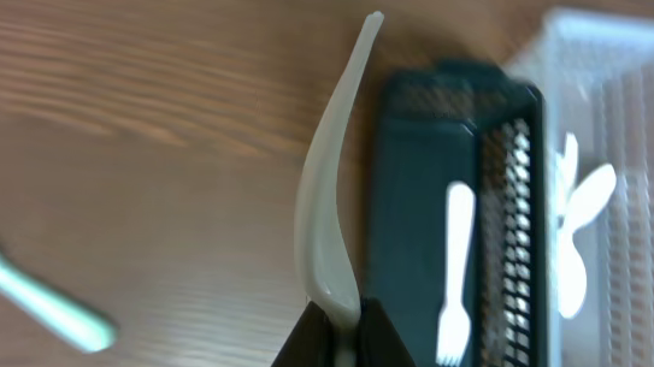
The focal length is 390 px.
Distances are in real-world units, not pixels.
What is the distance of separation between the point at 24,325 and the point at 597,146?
0.527m

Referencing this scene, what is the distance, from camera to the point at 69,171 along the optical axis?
31.8cm

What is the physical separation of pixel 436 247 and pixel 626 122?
0.218 meters

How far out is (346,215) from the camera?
0.344m

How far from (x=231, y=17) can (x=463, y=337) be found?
0.348m

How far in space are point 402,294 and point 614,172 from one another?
24.3 cm

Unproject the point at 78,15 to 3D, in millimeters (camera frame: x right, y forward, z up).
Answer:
(-210, 331, 143)

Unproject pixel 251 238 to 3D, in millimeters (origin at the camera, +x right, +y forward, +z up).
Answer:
(-64, 331, -47)

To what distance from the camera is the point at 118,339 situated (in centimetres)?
31.0

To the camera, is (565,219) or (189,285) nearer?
(189,285)

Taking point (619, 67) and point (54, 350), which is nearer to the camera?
point (54, 350)

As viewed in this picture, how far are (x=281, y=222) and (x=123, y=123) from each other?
0.508 feet

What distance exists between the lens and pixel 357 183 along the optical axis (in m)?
0.347

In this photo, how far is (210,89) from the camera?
1.111ft

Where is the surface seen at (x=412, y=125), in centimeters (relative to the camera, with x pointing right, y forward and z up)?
(7.8, 35.6, 5.3)

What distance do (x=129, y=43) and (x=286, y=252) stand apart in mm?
222

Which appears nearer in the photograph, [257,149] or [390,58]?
[257,149]

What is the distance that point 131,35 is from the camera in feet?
1.098

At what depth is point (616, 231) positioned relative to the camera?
0.367m

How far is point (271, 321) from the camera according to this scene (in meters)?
0.327

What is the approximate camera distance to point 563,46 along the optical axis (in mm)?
327
